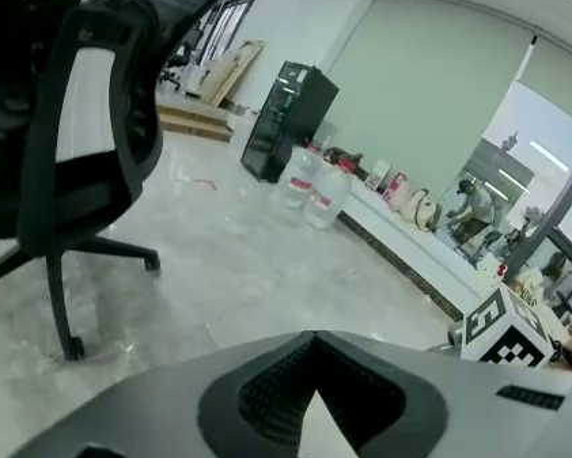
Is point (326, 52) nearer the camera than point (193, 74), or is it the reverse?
point (326, 52)
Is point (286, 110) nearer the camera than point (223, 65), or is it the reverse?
point (286, 110)
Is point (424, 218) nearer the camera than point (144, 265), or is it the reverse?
point (144, 265)
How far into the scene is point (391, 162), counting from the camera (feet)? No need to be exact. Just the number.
6
